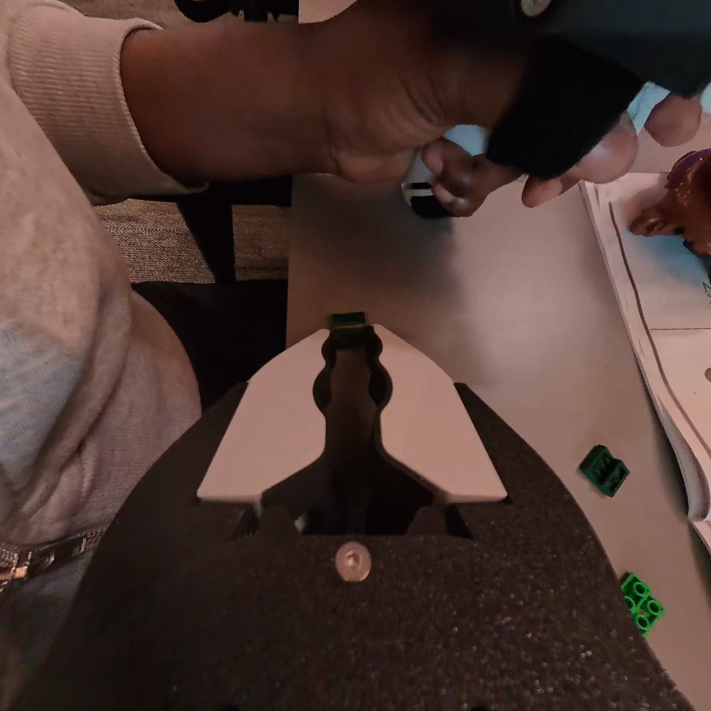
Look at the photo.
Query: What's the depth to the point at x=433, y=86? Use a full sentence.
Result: The point at x=433, y=86 is at a depth of 86 mm.
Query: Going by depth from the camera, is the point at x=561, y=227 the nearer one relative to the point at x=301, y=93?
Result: no
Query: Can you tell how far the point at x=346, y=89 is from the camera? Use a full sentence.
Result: From the viewpoint of this photo, the point at x=346, y=89 is 101 mm away.
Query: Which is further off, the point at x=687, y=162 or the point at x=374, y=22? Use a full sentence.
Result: Ranking the point at x=687, y=162 and the point at x=374, y=22 by depth, the farther comes out as the point at x=687, y=162.
